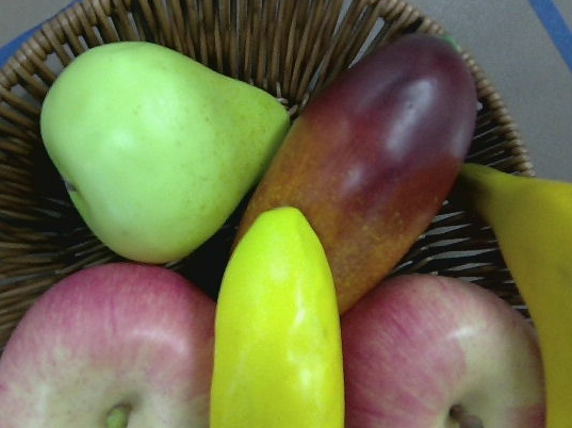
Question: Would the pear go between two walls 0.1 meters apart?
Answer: yes

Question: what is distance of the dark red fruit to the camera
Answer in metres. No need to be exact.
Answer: 0.15 meters

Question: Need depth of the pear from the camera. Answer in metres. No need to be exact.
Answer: 0.15 meters

